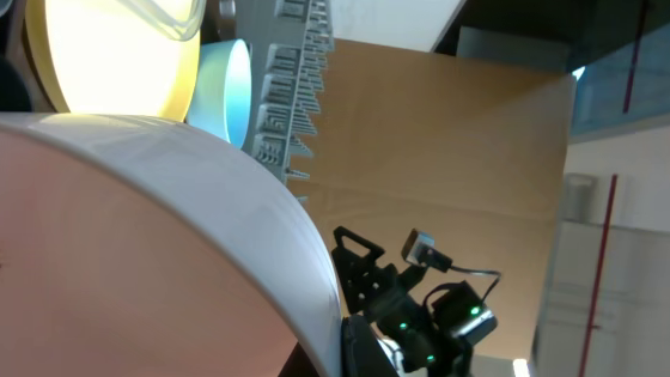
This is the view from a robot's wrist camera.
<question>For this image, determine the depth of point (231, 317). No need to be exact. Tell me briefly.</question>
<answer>Looks like 0.13 metres.</answer>
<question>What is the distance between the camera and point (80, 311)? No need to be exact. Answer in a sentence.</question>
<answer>It's about 0.12 metres away.</answer>
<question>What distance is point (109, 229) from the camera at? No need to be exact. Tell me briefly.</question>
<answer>About 0.11 metres.</answer>
